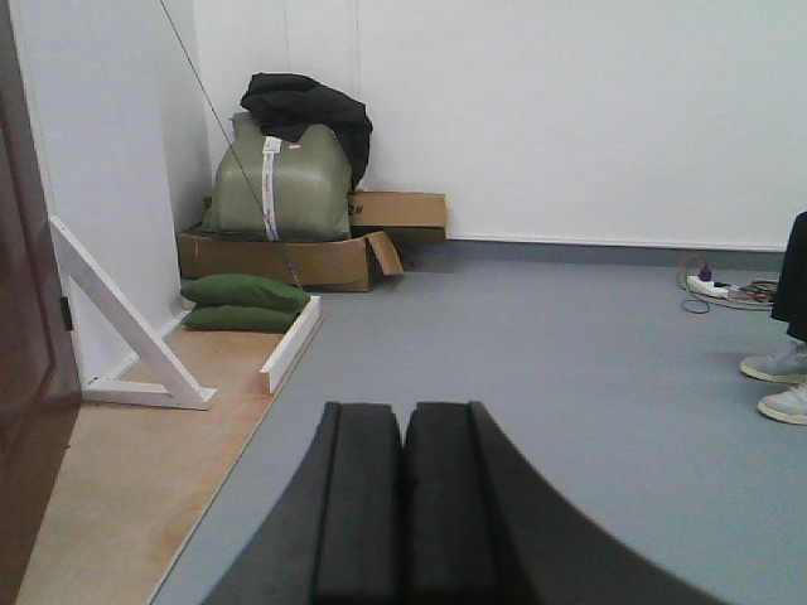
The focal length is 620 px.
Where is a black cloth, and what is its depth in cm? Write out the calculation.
Pixel: (284, 101)
Endpoints: (251, 81), (369, 152)
Size in pixels = √((369 − 251)² + (152 − 81)²) = 138 px
Real size ≈ 60.5 cm
Depth = focal length × real size / size in pixels = 620 × 60.5 / 138 = 271.8 cm
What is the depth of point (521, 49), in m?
2.833
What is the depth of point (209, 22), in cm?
295.9
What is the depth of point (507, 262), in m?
3.118
